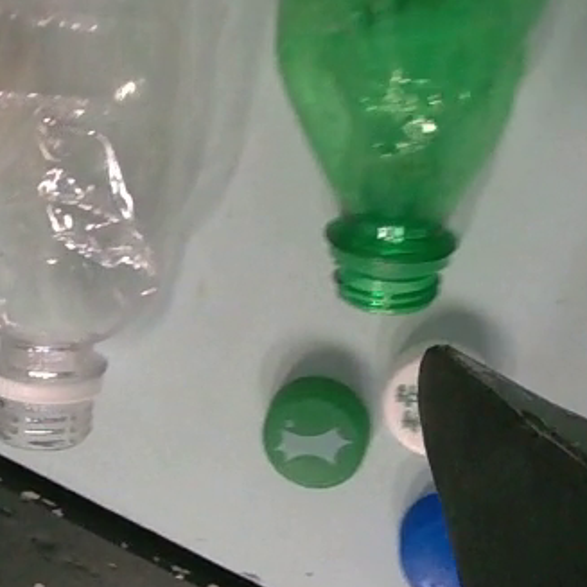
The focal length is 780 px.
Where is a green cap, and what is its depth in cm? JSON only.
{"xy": [316, 431], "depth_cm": 21.3}
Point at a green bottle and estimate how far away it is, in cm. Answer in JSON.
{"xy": [415, 22], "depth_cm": 16.2}
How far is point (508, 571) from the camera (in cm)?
10.5
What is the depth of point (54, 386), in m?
0.20
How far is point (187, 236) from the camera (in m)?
0.22
